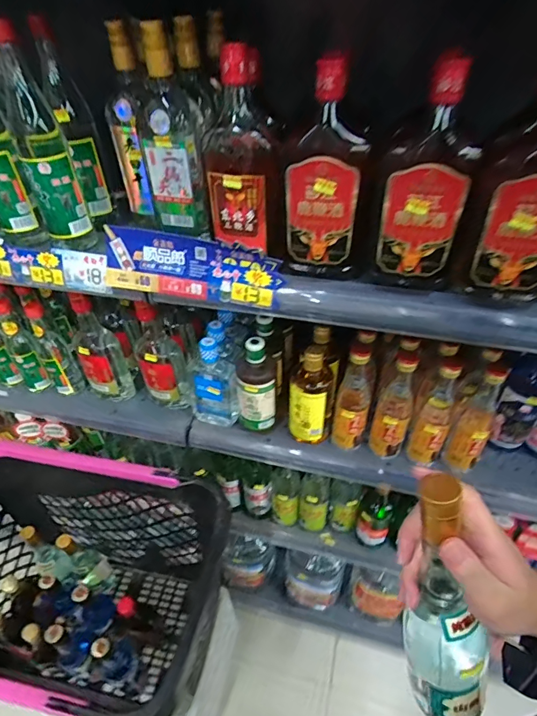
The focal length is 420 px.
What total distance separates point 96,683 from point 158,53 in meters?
1.139

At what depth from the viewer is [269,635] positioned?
1.187m

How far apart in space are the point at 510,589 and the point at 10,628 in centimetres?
97.4

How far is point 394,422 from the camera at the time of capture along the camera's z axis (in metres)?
0.667

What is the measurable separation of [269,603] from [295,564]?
12.9 centimetres

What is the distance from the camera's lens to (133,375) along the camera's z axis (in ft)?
2.772

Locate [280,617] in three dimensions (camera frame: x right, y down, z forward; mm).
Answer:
(34, 724, 1178)

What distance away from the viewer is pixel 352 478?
0.734 m

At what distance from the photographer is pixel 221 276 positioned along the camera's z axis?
535 millimetres

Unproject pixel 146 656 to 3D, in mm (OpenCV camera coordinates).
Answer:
(-279, 681, 962)

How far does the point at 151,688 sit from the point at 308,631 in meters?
0.457

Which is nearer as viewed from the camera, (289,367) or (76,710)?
(76,710)

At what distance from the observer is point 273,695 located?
1.117m

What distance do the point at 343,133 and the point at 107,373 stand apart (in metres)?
0.584

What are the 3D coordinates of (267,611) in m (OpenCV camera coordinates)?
(-0.002, 0.701, 1.168)

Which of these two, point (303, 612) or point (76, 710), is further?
point (303, 612)

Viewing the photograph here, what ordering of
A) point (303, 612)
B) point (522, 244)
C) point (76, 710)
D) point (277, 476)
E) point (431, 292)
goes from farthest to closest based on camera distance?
point (303, 612)
point (277, 476)
point (76, 710)
point (431, 292)
point (522, 244)

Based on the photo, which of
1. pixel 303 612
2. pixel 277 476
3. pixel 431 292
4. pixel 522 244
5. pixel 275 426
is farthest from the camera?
pixel 303 612

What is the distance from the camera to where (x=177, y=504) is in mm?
867

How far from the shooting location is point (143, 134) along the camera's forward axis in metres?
0.514

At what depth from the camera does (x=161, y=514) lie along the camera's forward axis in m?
0.896

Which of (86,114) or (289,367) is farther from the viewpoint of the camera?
(289,367)

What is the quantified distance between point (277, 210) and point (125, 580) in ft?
3.347
